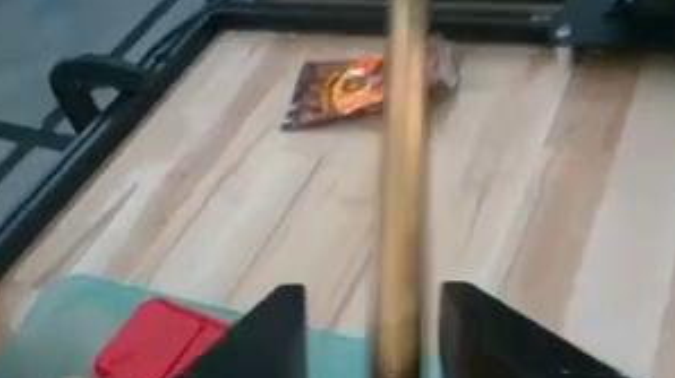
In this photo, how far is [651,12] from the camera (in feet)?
1.605

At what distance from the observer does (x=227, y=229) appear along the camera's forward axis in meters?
0.482

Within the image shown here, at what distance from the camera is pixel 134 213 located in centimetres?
51.7

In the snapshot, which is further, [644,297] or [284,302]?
[644,297]

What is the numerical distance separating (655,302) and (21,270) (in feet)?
1.312

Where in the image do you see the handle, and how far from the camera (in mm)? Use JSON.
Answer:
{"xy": [395, 252], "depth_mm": 98}

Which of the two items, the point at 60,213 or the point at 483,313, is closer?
the point at 483,313

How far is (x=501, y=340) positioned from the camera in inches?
3.33

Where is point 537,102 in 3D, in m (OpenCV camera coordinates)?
(0.135, -0.058, 0.500)

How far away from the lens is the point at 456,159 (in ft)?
1.569

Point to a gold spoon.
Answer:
(402, 116)

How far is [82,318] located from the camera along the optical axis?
382 mm

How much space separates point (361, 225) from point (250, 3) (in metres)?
0.299

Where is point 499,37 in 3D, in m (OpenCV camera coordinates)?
(0.120, -0.113, 0.552)

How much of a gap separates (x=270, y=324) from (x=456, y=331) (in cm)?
2.4

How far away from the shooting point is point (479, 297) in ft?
0.331

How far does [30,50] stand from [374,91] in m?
2.544

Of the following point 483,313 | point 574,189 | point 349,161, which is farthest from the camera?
point 349,161

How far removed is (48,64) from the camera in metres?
2.613
